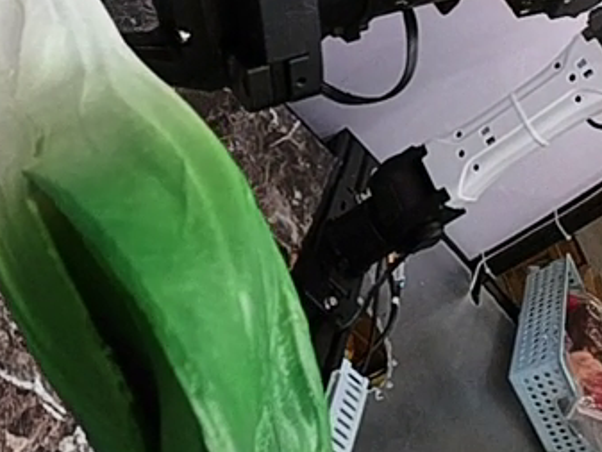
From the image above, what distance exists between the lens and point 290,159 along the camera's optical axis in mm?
684

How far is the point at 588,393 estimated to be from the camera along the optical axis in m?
0.71

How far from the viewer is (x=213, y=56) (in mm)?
215

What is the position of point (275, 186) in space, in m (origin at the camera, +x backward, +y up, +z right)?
(-0.639, 0.041, -0.026)

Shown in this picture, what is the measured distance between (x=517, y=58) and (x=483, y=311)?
0.36m

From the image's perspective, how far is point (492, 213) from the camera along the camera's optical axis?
83.8 centimetres

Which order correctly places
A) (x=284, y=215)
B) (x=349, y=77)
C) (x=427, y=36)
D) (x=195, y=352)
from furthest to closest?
1. (x=349, y=77)
2. (x=427, y=36)
3. (x=284, y=215)
4. (x=195, y=352)

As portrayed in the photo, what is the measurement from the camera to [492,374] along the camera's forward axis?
791 mm

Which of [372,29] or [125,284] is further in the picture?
[372,29]

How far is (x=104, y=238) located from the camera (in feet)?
0.26

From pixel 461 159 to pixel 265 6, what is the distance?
1.253 feet

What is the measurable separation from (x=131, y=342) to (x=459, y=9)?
0.70 meters

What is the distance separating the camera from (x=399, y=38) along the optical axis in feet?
2.39

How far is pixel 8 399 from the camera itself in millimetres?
332

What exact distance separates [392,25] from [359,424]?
460mm

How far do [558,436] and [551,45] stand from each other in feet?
1.68

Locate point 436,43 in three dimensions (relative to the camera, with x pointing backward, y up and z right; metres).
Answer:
(-0.723, 0.218, 0.172)

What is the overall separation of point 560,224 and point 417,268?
0.22m

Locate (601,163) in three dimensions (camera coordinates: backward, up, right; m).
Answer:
(-0.752, 0.072, 0.402)

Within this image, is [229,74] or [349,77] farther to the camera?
[349,77]

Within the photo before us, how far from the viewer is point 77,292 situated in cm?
8.1

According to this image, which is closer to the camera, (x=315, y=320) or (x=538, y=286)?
(x=315, y=320)

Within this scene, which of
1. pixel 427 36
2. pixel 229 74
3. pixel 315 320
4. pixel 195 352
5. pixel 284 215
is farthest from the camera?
pixel 427 36
